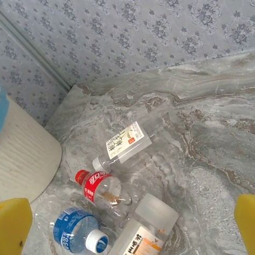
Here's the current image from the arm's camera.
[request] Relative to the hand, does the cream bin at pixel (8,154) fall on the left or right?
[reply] Left
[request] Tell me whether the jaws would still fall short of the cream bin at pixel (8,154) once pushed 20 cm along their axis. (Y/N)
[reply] Y
